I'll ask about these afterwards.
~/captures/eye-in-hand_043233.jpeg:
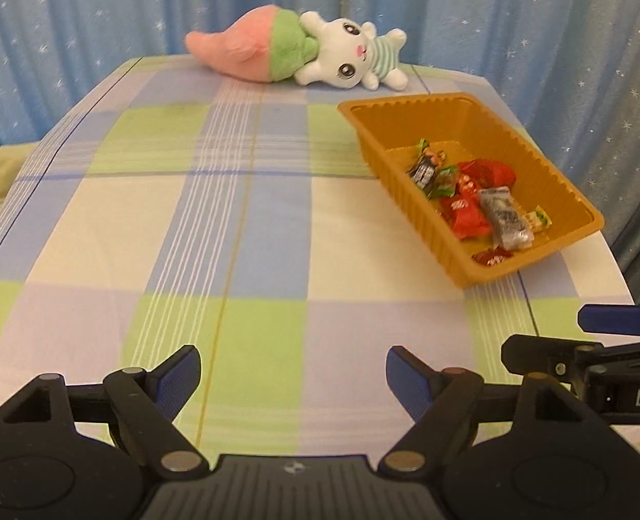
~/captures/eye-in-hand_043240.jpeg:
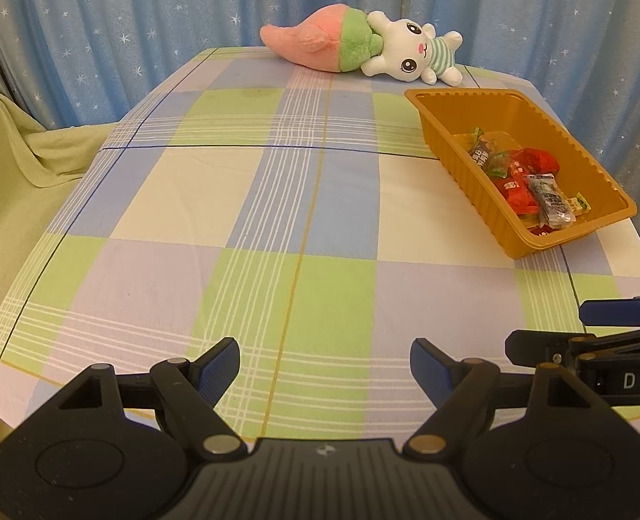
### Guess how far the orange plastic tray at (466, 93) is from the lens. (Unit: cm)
42.1 centimeters

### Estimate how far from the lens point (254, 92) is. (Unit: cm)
54.3 centimeters

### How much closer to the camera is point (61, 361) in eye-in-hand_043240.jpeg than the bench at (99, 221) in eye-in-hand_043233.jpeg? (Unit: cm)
11.5 centimeters

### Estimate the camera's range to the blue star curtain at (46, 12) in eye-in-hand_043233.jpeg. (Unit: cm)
58.8 centimeters

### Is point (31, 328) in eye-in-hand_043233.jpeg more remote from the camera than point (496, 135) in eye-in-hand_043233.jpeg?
no

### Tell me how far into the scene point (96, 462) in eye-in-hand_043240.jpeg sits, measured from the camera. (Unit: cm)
4.7 centimeters

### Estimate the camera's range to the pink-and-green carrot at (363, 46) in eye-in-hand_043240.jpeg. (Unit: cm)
51.9 centimeters

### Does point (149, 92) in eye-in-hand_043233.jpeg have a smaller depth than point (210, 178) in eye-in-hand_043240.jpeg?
no

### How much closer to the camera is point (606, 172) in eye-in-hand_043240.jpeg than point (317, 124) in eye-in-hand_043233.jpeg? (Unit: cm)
18.9 centimeters

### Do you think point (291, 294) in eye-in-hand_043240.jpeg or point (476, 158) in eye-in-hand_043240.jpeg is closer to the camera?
point (291, 294) in eye-in-hand_043240.jpeg

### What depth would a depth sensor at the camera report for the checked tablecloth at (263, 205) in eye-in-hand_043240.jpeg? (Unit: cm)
37.4 centimeters

